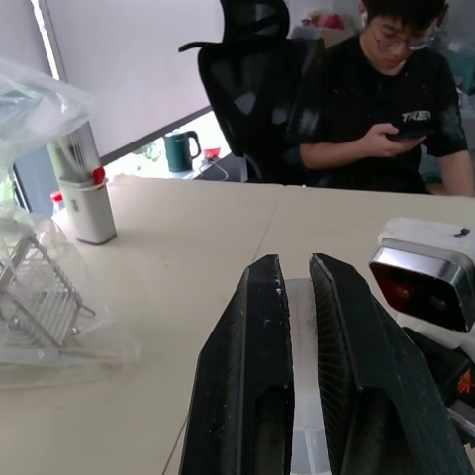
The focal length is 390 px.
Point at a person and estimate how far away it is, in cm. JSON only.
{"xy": [386, 100], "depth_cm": 105.6}
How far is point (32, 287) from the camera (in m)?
0.342
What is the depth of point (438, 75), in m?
1.043
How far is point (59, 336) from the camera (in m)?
0.377
